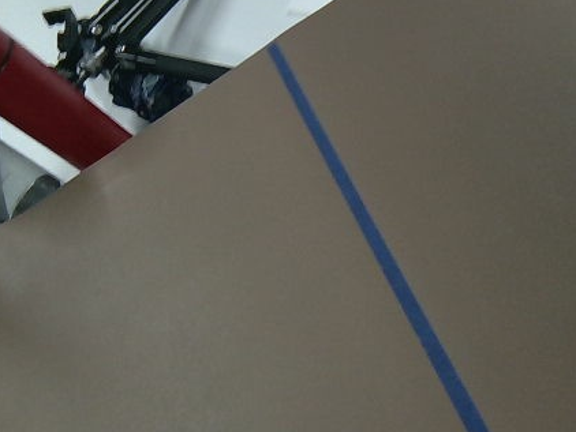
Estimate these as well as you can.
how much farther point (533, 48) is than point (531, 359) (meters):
0.085
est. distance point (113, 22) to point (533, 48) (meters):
0.461
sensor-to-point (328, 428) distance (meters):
0.357
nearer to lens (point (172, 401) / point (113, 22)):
point (172, 401)
